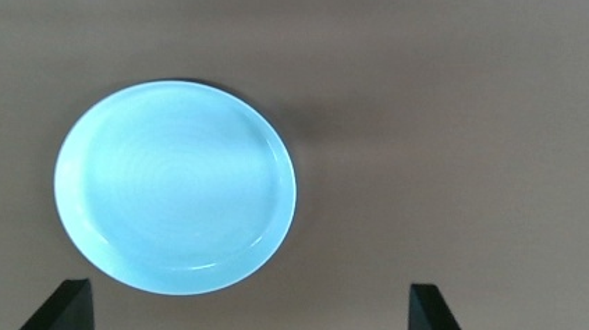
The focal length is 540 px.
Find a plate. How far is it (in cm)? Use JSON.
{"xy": [174, 188], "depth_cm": 43.5}
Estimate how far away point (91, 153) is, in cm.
41.9
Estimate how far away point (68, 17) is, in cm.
38.9
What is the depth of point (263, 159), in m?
0.43
